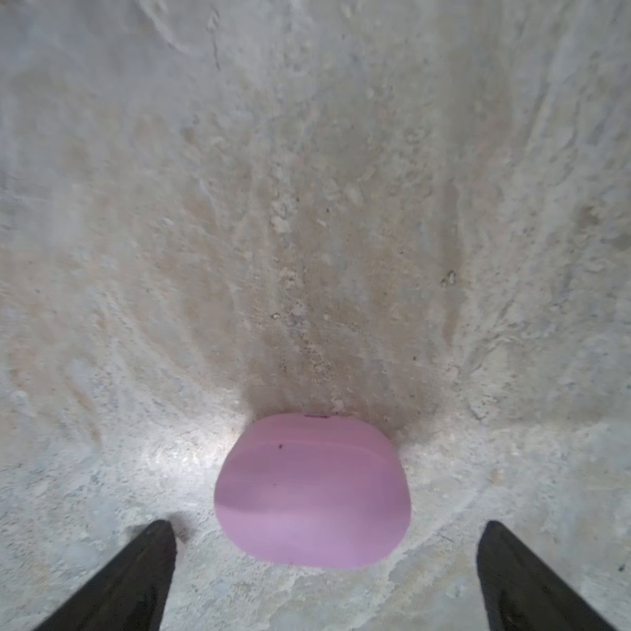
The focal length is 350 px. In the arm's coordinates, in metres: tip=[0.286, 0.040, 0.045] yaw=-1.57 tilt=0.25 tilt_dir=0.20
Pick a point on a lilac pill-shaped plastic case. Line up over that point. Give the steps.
Lilac pill-shaped plastic case: at (312, 492)
Going straight down, the gripper lands at: (325, 513)
Gap right in the image ≈ -0.004 m
Gap up in the image ≈ 0.006 m
Image right, in the arm's axes = (cos(yaw), sin(yaw)) = (cos(-1.57), sin(-1.57)) = (0.001, -1.000)
Image up, in the arm's axes = (-sin(yaw), cos(yaw)) = (1.000, 0.001)
Move = gap right × image right + gap up × image up = -0.004 × (0.001, -1.000) + 0.006 × (1.000, 0.001) = (0.006, 0.004) m
Target = tip + move = (0.286, 0.040) + (0.006, 0.004) = (0.292, 0.044) m
Length of the move = √(0.006² + 0.004²) = 0.007 m
Lined up before moving (within 0.02 m)? 0.007 < 0.02, so yes
